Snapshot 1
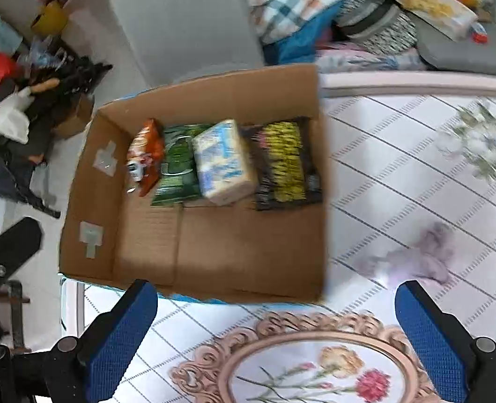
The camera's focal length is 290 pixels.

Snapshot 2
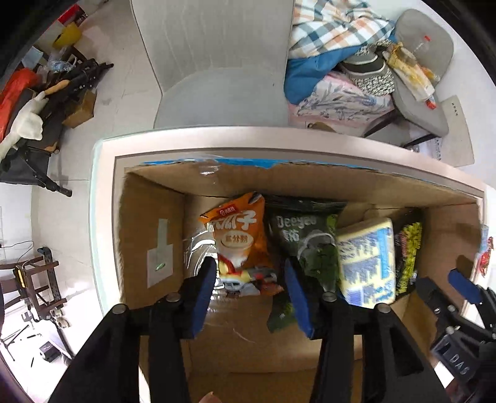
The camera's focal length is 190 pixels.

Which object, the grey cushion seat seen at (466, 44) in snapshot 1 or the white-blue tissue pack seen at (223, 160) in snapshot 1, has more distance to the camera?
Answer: the grey cushion seat
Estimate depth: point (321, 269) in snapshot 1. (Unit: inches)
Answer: 12.3 in
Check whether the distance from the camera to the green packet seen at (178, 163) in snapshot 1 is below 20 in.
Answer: yes
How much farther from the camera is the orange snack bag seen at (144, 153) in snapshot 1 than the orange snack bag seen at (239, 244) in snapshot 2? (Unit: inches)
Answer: 9.6 in
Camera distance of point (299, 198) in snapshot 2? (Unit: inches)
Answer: 6.3 in
